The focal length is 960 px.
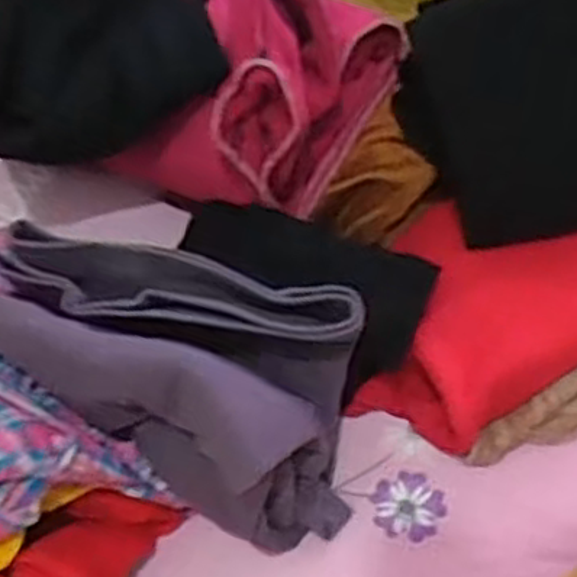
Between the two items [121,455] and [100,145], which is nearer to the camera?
[121,455]

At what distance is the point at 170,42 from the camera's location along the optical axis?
0.612 metres

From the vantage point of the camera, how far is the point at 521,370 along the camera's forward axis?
1.974 feet

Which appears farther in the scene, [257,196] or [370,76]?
[370,76]

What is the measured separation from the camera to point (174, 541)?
59.8 centimetres

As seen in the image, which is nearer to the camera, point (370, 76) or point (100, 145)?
point (100, 145)

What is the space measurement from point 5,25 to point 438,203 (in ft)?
0.995

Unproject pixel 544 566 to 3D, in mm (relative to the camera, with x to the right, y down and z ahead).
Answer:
(160, 173, 580)

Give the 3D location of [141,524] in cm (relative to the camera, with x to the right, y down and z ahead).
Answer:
(-8.9, 14.2, 56.8)

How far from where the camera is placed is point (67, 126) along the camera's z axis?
0.604 metres

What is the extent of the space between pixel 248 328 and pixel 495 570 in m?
0.220

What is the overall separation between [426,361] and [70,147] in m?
0.260

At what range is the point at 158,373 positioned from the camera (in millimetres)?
506

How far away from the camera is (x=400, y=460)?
2.018 ft

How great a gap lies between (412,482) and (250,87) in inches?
10.45

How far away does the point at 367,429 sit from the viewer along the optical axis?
0.644m

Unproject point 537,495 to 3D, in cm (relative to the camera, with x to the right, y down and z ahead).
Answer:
(16.0, 13.3, 60.3)

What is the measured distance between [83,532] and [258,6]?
0.333 metres

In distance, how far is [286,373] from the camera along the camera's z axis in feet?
1.852

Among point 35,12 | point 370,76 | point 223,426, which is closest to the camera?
point 223,426

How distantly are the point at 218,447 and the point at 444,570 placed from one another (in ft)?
0.583

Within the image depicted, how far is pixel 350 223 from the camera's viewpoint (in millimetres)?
655

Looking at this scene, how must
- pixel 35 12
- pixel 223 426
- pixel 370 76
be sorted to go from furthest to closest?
pixel 370 76 > pixel 35 12 > pixel 223 426
